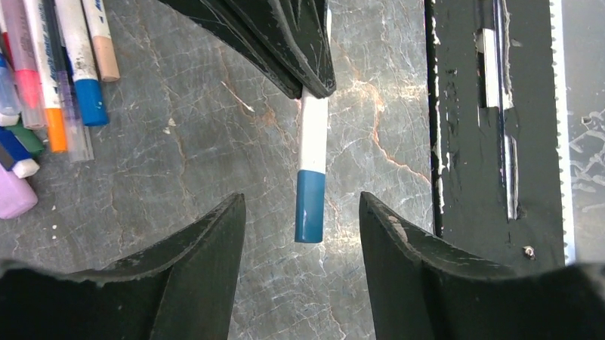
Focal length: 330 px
Along the tool's pointing axis, how far past the tip is the blue cap located at (87, 86) (mm)? Return JSON.
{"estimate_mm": 102}
Exercise: find the lateral displacement from the fingertips to the pink highlighter located at (7, 192). Answer in mm. Return JSON. Use signs: + is right.
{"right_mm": -194}
Tell me how much farther the gripper must advance to line up with the pink highlighter located at (7, 192). Answer in mm. Return JSON.
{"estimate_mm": 40}
